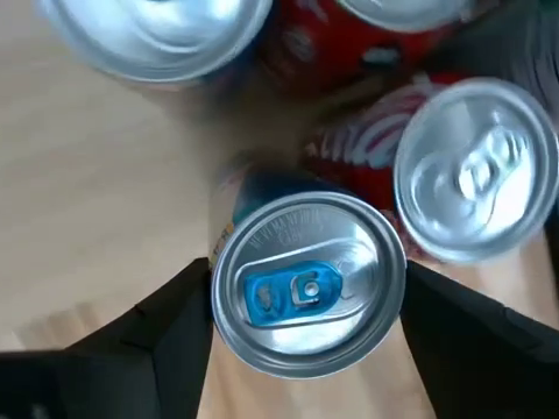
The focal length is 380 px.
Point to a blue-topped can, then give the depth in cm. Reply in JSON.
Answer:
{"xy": [306, 285], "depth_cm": 9.5}

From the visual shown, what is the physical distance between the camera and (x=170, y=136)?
0.753 feet

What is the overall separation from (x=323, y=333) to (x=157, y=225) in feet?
0.62

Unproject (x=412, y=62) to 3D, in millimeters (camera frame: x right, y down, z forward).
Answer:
(43, -47, 120)

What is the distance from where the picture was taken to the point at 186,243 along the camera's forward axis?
10.53 inches

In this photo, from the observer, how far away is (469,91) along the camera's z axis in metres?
0.11

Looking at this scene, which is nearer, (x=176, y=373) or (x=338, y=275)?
(x=176, y=373)

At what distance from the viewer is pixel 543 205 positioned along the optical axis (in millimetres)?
118

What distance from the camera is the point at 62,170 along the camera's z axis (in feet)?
0.70

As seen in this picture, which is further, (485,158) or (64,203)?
(64,203)

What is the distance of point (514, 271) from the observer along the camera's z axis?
313 mm

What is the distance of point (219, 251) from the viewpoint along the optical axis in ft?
0.30

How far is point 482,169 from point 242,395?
0.839ft

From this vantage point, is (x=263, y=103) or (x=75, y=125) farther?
(x=263, y=103)

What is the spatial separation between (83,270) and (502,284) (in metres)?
0.33

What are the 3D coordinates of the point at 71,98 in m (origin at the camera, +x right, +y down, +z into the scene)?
(-0.114, -0.061, 0.205)

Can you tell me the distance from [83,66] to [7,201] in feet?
0.29

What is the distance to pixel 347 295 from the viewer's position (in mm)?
98
